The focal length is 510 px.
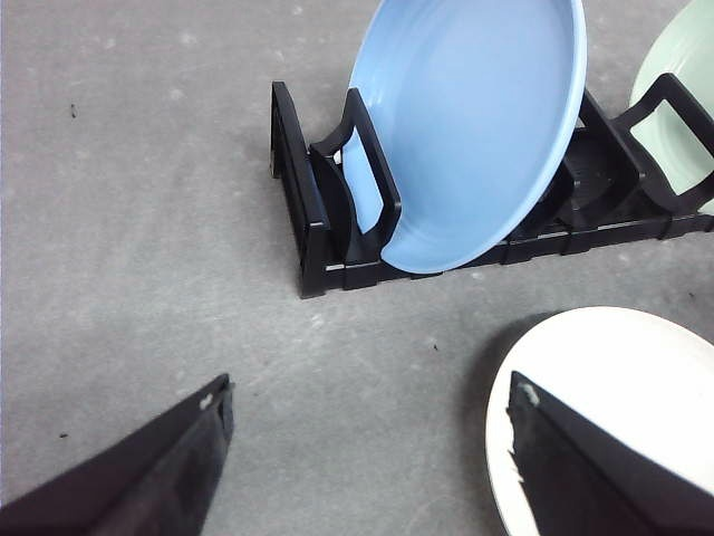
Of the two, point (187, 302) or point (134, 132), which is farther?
point (134, 132)

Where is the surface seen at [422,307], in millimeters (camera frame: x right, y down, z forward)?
(35, 28, 354)

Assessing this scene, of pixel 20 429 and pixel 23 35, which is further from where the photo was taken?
pixel 23 35

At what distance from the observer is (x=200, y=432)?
10.0 cm

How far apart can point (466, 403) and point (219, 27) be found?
41.1cm

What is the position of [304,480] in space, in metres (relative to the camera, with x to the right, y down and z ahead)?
(-0.037, 0.118, 0.281)

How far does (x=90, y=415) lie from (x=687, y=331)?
380 millimetres

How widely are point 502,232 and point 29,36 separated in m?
0.443

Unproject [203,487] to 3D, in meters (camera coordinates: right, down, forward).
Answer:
(-0.034, 0.045, 0.104)

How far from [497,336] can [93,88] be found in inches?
14.75

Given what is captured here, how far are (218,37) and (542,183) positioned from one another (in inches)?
14.38

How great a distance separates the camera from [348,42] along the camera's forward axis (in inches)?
19.96

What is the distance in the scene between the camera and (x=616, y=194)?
372 millimetres

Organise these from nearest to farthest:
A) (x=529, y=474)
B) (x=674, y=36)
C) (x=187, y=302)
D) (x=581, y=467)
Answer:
1. (x=581, y=467)
2. (x=529, y=474)
3. (x=187, y=302)
4. (x=674, y=36)

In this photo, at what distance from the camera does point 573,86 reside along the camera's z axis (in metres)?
0.245

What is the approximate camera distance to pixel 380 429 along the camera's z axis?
303 millimetres

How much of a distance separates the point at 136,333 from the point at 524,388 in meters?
0.263

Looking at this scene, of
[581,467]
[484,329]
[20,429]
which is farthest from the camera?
[484,329]

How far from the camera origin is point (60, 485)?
7.8 centimetres

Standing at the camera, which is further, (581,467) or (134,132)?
(134,132)

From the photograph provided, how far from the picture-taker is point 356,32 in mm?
518

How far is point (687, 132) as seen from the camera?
41.9 centimetres

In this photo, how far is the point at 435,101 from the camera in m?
0.345
